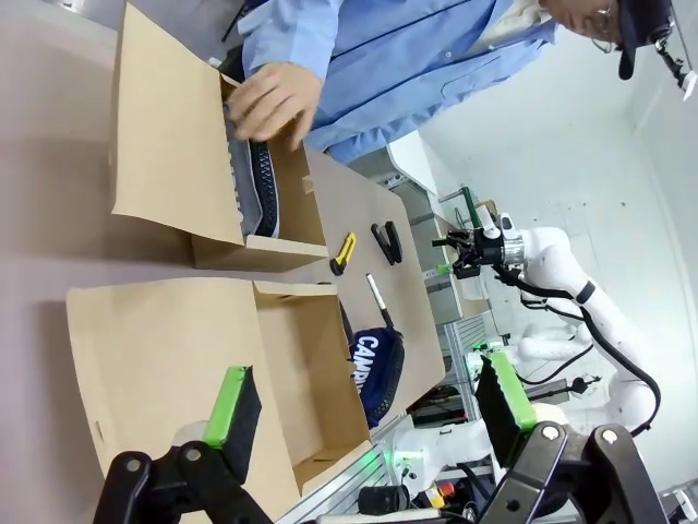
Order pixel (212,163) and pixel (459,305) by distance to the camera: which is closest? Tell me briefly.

I'd say pixel (212,163).

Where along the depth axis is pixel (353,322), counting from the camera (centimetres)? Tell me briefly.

Estimated at 76.7 centimetres.

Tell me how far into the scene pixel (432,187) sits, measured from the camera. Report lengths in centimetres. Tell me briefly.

180.0 centimetres, roughly.

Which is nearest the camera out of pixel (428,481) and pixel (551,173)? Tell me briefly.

Closer: pixel (428,481)

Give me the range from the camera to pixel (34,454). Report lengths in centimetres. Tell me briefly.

Close to 22.4 centimetres.

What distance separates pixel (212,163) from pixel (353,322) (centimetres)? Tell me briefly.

I get 45.9 centimetres.

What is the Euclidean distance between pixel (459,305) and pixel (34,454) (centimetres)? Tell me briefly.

~191.5 centimetres

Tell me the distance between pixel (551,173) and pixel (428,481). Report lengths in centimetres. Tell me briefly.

Around 295.6 centimetres, point to point.

